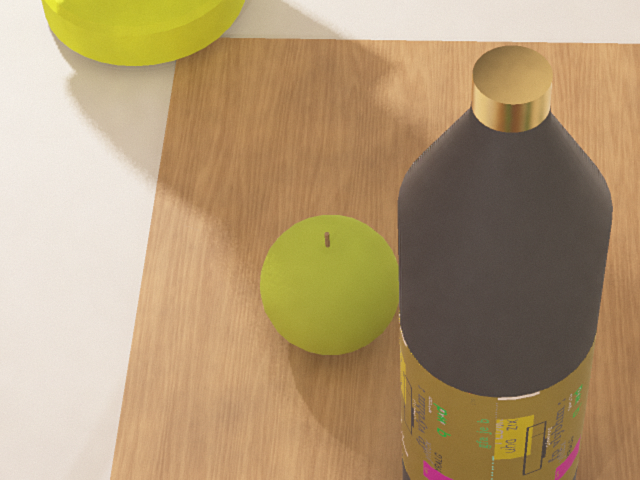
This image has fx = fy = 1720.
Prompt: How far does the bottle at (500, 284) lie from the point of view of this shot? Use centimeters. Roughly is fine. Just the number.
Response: 68

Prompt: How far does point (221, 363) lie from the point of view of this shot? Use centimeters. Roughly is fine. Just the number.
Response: 94

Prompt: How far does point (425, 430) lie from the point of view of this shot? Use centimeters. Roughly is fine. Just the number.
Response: 79

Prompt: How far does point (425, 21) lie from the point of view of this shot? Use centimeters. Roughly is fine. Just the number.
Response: 110

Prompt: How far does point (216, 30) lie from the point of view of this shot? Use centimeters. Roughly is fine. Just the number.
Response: 108

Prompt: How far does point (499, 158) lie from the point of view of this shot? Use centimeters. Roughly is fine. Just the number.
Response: 65

